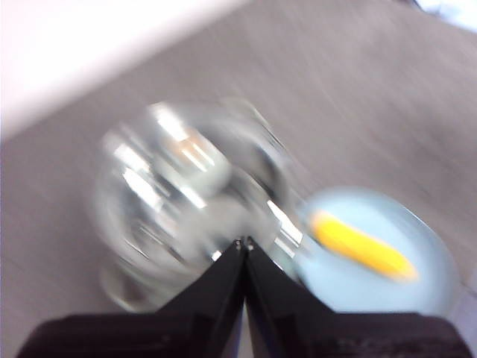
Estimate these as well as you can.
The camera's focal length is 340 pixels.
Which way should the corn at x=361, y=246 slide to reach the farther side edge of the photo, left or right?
Left
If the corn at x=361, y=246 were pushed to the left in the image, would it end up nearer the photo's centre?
Yes
